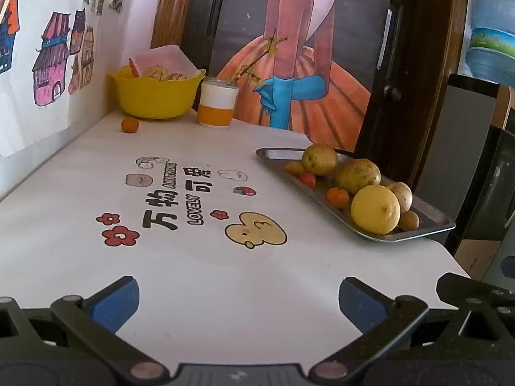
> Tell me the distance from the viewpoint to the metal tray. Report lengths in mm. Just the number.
369
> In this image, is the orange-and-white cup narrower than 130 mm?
Yes.
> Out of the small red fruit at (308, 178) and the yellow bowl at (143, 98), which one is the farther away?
yellow bowl
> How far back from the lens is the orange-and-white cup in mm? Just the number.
633
